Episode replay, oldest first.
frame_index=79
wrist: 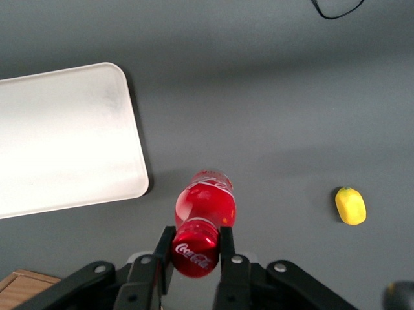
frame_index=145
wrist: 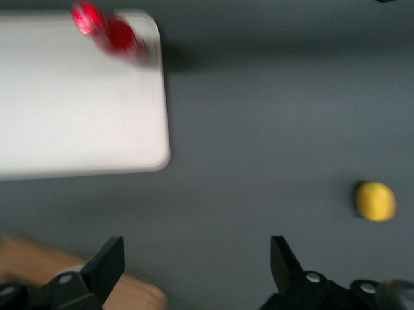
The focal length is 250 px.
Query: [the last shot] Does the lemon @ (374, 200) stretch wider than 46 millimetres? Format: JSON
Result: {"answer": true}
